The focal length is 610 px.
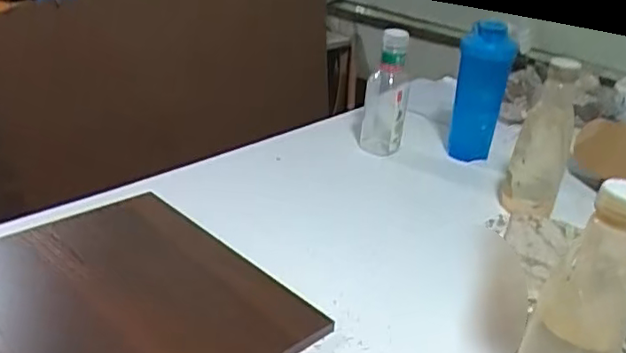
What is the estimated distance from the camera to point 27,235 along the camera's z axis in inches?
28.35

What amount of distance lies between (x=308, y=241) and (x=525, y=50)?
59.6 centimetres

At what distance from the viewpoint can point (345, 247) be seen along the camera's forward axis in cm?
126.3

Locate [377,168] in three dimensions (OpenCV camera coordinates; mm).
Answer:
(114, -13, 1078)

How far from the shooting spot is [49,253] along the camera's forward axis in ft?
2.29

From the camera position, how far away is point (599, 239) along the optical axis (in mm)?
472

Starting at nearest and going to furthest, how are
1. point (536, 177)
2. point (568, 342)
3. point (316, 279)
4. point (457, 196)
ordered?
point (568, 342), point (536, 177), point (457, 196), point (316, 279)

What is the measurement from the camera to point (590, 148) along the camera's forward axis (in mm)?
954

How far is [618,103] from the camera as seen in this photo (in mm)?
1165

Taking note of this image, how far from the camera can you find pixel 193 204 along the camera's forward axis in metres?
1.21

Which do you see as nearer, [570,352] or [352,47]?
[570,352]

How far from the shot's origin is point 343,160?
1059 millimetres

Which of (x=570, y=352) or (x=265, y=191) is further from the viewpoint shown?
(x=265, y=191)

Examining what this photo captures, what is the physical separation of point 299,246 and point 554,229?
2.188 feet

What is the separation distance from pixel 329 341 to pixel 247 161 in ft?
1.63

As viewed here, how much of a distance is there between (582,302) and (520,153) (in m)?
0.37

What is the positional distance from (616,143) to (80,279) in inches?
30.95

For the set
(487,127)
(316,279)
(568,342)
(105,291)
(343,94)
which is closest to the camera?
(568,342)

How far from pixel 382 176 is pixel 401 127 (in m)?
0.13

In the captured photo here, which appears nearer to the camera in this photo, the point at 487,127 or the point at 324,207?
the point at 487,127

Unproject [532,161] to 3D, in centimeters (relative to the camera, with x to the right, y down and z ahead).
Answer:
(30.1, -2.0, 83.4)

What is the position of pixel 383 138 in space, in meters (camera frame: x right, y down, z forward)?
(0.121, -0.065, 1.044)

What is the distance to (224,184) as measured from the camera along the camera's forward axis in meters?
1.13
